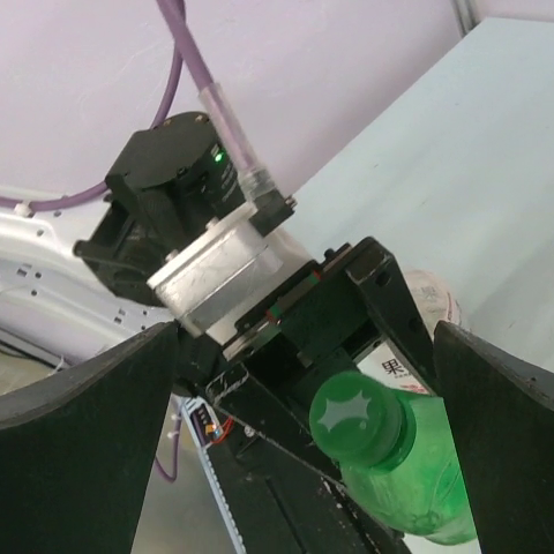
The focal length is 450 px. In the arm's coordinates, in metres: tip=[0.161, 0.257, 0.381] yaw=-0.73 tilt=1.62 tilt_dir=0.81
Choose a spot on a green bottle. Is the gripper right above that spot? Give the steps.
Green bottle: at (388, 438)
Going straight down, the gripper lands at: (516, 547)
Error right in the picture ≈ 0.015 m (measured parallel to the ground, though from here the point appears left of the landing spot)
Error up in the picture ≈ -0.030 m (measured parallel to the ground, though from here the point appears above the landing spot)
Picture right, in the arm's axes = (cos(yaw), sin(yaw)) = (cos(-0.73), sin(-0.73)) = (0.745, -0.667)
Picture up, in the arm's axes = (-sin(yaw), cos(yaw)) = (0.667, 0.745)
Move = error right * picture right + error up * picture up = 0.015 * (0.745, -0.667) + (-0.030) * (0.667, 0.745) = (-0.009, -0.032) m
Target = tip + move = (0.161, 0.257) + (-0.009, -0.032) = (0.152, 0.225) m
Distance to move = sqrt((-0.009)^2 + (-0.032)^2) = 0.033 m
Lined up (within 0.02 m)? 0.033 >= 0.02, so no
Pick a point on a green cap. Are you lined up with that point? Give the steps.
Green cap: at (357, 414)
Going straight down, the gripper lands at: (516, 547)
Error right in the picture ≈ 0.007 m (measured parallel to the ground, though from here the point appears left of the landing spot)
Error up in the picture ≈ -0.023 m (measured parallel to the ground, though from here the point appears above the landing spot)
Picture right, in the arm's axes = (cos(yaw), sin(yaw)) = (cos(-0.73), sin(-0.73)) = (0.745, -0.667)
Picture up, in the arm's axes = (-sin(yaw), cos(yaw)) = (0.667, 0.745)
Move = error right * picture right + error up * picture up = 0.007 * (0.745, -0.667) + (-0.023) * (0.667, 0.745) = (-0.010, -0.022) m
Target = tip + move = (0.161, 0.257) + (-0.010, -0.022) = (0.151, 0.235) m
Distance to move = sqrt((-0.010)^2 + (-0.022)^2) = 0.024 m
Lined up (within 0.02 m)? 0.024 >= 0.02, so no
